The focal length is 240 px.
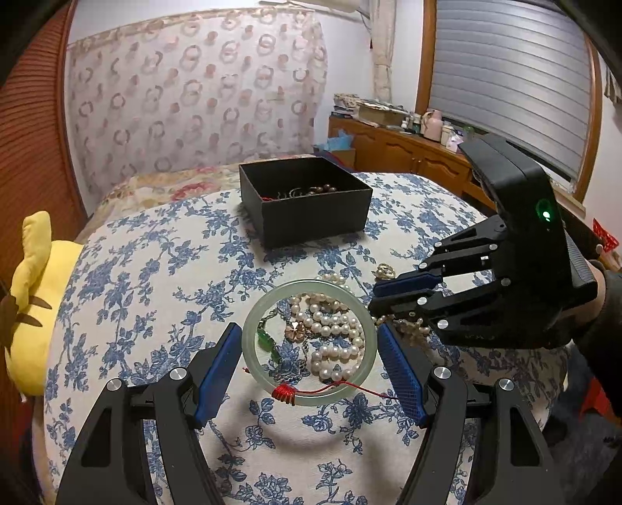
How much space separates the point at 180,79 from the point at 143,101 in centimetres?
35.0

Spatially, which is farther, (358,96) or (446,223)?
(358,96)

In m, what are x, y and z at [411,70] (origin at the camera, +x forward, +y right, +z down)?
(1.445, 0.881, -1.701)

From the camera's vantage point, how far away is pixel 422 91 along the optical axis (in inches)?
57.71

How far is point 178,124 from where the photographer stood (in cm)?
148.9

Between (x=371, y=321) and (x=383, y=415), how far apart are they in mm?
70

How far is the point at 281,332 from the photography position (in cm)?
17.7

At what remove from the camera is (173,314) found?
178 mm

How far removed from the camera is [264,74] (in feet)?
5.04

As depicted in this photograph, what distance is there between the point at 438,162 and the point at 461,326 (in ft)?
4.89

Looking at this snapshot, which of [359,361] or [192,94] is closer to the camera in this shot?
[359,361]

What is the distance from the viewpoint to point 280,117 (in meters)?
1.85

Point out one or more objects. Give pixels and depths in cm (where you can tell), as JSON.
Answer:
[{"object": "yellow plush toy", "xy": [35, 303]}, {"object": "patterned headboard", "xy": [194, 97], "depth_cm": 141.5}, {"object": "pale green jade bangle", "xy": [369, 347]}, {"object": "bed", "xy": [128, 272], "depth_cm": 20.8}, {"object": "green-stoned chain", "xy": [268, 342]}, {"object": "small rose-coloured ornament", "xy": [297, 327], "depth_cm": 17.7}]

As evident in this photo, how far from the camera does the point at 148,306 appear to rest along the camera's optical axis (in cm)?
18.0

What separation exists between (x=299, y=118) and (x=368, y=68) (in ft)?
3.08

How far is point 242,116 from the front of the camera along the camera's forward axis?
170.8cm

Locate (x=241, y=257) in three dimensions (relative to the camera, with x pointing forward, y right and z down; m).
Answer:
(0.240, -0.071, -0.007)

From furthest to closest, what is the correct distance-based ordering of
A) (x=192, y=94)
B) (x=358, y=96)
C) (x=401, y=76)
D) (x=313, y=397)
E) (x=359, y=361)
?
(x=358, y=96) > (x=401, y=76) > (x=192, y=94) > (x=359, y=361) > (x=313, y=397)
